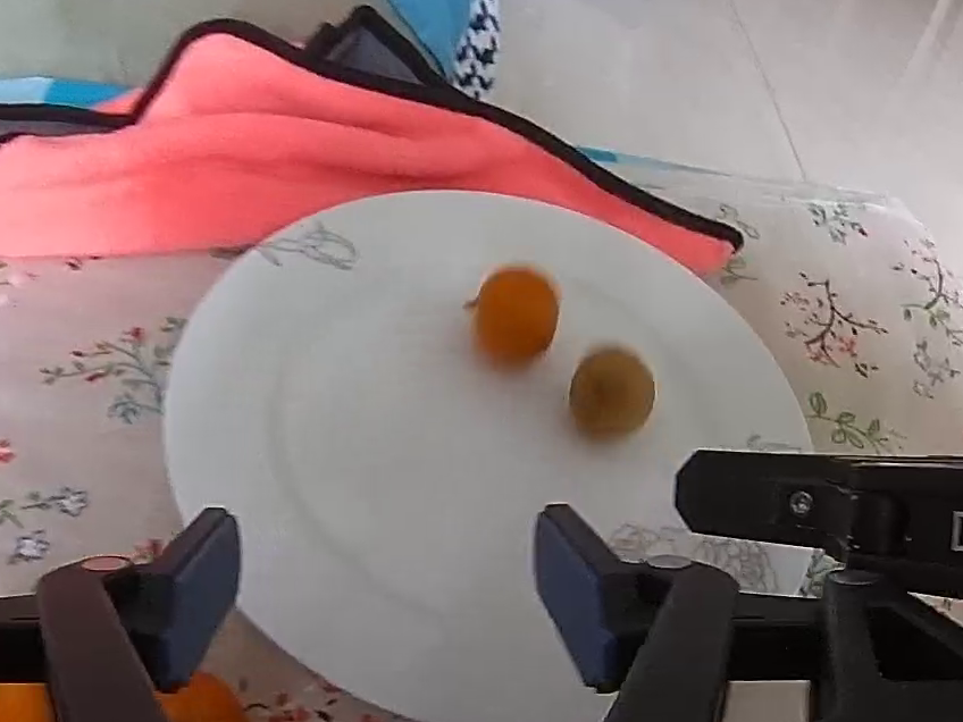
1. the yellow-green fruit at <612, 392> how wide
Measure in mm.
I'd say 28 millimeters.
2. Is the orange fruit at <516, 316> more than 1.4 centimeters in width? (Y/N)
Y
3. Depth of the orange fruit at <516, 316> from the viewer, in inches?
Depth: 10.8 inches.
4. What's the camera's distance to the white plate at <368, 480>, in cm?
24.2 centimeters, roughly.
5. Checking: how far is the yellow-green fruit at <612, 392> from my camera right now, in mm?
I'd estimate 258 millimeters.
